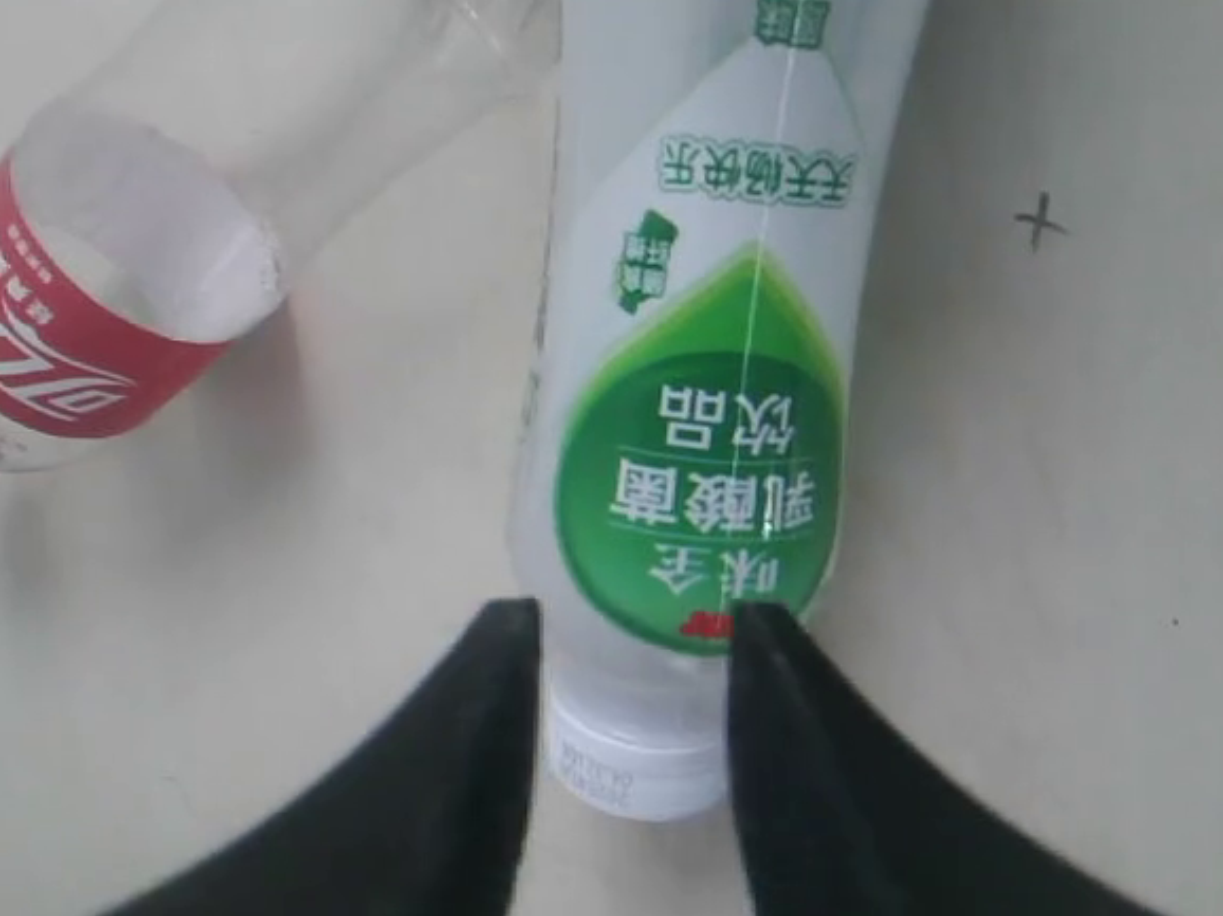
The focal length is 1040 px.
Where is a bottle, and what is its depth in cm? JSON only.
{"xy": [737, 66], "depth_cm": 15.4}
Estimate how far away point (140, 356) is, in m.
0.226
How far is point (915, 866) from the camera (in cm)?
6.8
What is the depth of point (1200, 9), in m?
0.179
